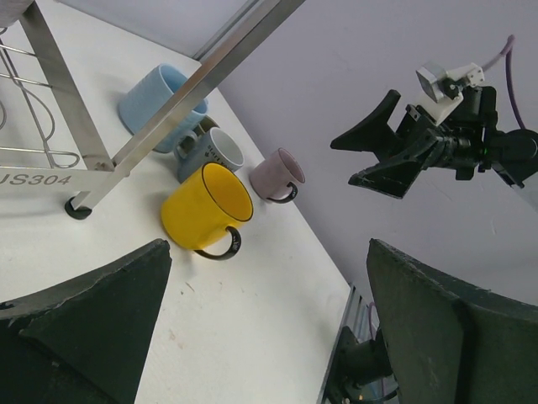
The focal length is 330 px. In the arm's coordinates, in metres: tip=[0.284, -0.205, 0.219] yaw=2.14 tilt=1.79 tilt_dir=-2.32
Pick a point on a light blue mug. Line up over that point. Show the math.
Light blue mug: pixel (154, 90)
Going straight down, the gripper lands at: (49, 398)
Gap right in the image ~ -0.103 m, ignoring height (the point only appears right of the landing spot because of the viewpoint)
Gap up in the image ~ 0.327 m
Image right, in the arm's axes = (cos(yaw), sin(yaw)) = (cos(2.14), sin(2.14)) = (-0.539, 0.842)
Image up, in the arm's axes = (-sin(yaw), cos(yaw)) = (-0.842, -0.539)
Move = gap right * image right + gap up * image up = -0.103 * (-0.539, 0.842) + 0.327 * (-0.842, -0.539) = (-0.220, -0.263) m
Goal = tip + move = (0.284, -0.205) + (-0.220, -0.263) = (0.064, -0.468) m
Distance to move = sqrt((-0.220)**2 + (-0.263)**2) = 0.343 m
Lined up before the move (within 0.02 m)? 0.343 >= 0.02, so no
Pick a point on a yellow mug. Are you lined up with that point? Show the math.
Yellow mug: pixel (210, 205)
Going straight down, the gripper lands at: (49, 398)
Gap right in the image ~ 0.029 m
Gap up in the image ~ 0.195 m
Image right, in the arm's axes = (cos(yaw), sin(yaw)) = (cos(2.14), sin(2.14)) = (-0.539, 0.842)
Image up, in the arm's axes = (-sin(yaw), cos(yaw)) = (-0.842, -0.539)
Move = gap right * image right + gap up * image up = 0.029 * (-0.539, 0.842) + 0.195 * (-0.842, -0.539) = (-0.180, -0.081) m
Goal = tip + move = (0.284, -0.205) + (-0.180, -0.081) = (0.104, -0.286) m
Distance to move = sqrt((-0.180)**2 + (-0.081)**2) = 0.197 m
Lined up (within 0.02 m)? 0.197 >= 0.02, so no
